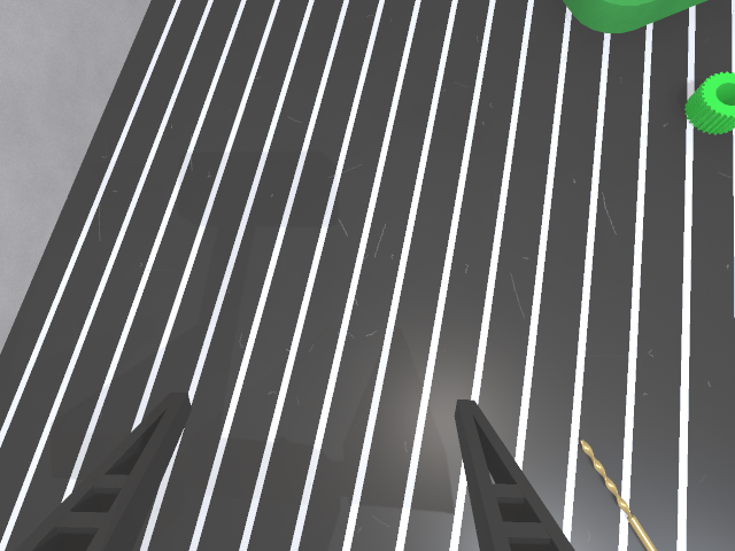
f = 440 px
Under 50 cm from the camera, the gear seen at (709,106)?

Yes

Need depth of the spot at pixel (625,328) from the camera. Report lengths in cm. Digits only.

19.5

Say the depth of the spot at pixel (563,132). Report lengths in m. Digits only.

0.225

